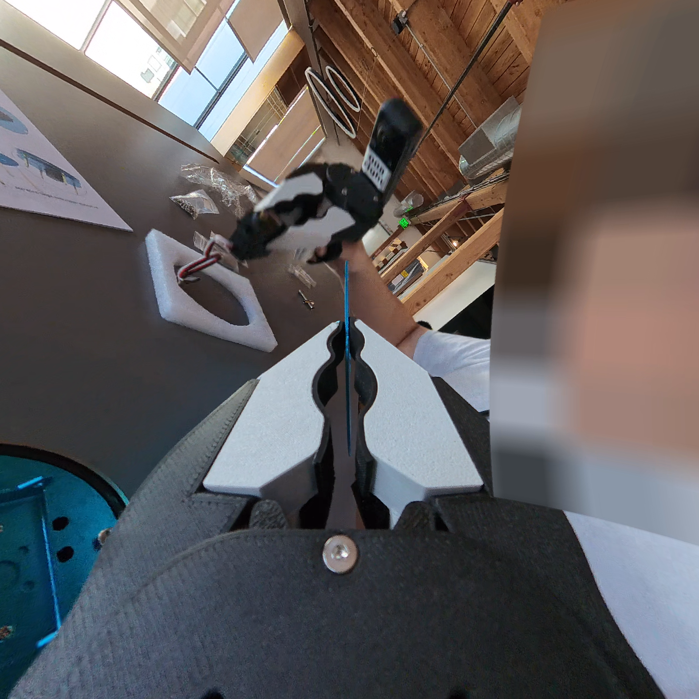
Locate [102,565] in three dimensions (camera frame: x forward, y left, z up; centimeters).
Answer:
(5.2, 4.4, -3.9)

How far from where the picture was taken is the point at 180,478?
0.066 meters

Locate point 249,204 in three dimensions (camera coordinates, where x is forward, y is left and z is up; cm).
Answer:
(72.9, 24.9, 36.0)

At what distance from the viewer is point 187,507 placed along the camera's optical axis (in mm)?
61

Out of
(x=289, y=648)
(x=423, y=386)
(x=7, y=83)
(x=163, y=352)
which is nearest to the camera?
(x=289, y=648)

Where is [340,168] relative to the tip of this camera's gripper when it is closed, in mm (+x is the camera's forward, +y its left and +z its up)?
(171, 10, 186)

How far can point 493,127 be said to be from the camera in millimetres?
2664

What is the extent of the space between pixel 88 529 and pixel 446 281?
3039mm

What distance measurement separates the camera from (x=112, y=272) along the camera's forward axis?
22.0 centimetres

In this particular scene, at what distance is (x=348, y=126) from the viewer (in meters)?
4.231

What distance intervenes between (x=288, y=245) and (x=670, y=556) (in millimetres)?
366

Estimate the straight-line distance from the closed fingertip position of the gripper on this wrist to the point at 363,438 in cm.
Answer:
8.6

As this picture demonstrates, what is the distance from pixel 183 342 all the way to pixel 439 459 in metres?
0.220

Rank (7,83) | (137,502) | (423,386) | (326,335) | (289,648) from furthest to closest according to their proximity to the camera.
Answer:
(7,83), (326,335), (423,386), (137,502), (289,648)

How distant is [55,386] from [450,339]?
421 millimetres

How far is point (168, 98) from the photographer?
178.25 inches

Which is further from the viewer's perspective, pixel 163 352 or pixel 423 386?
pixel 163 352

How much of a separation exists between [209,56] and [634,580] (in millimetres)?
6703

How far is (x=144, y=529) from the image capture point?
5.7 cm

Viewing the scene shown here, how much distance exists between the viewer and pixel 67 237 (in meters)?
0.211

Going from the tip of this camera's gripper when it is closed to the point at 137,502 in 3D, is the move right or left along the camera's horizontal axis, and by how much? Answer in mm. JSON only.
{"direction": "left", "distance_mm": 44}

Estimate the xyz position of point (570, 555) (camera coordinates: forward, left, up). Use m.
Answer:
(0.053, -0.040, -0.037)

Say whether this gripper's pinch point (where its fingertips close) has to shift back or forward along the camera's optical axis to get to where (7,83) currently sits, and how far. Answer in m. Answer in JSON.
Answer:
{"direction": "forward", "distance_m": 0.131}

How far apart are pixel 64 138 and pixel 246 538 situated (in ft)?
1.443

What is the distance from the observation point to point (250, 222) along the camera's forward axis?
23.4 cm

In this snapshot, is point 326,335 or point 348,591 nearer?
point 348,591

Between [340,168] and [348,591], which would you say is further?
[340,168]
